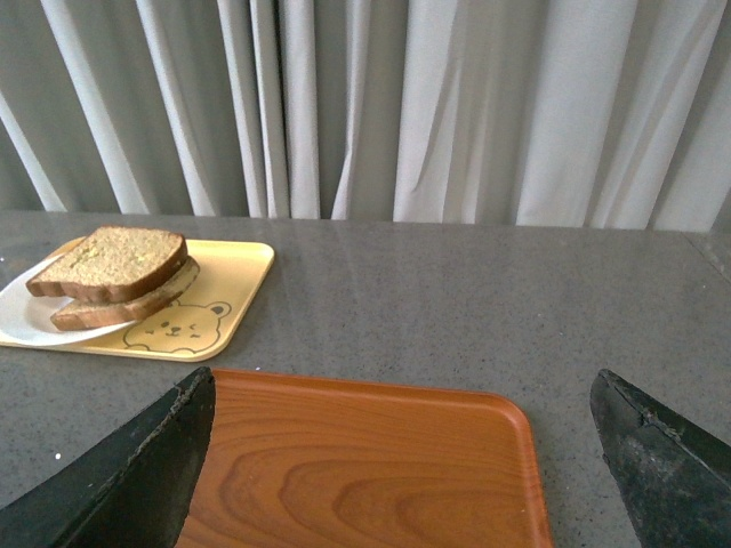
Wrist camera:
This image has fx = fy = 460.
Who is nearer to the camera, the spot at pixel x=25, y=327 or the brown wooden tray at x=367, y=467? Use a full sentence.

When the spot at pixel x=25, y=327 and the brown wooden tray at x=367, y=467 are compared by distance to the camera, the closer is the brown wooden tray at x=367, y=467.

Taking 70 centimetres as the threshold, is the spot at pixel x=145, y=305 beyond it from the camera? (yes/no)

no

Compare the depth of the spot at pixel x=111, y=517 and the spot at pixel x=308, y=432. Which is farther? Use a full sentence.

Between the spot at pixel x=111, y=517 and the spot at pixel x=308, y=432, the object deeper in the scene is the spot at pixel x=308, y=432.

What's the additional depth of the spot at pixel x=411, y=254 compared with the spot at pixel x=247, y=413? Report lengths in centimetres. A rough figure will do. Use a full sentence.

In this image, the spot at pixel x=411, y=254 is behind the spot at pixel x=247, y=413 by roughly 22 centimetres.

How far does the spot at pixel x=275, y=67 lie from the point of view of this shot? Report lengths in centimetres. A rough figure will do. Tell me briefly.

The spot at pixel x=275, y=67 sits 59 centimetres from the camera.

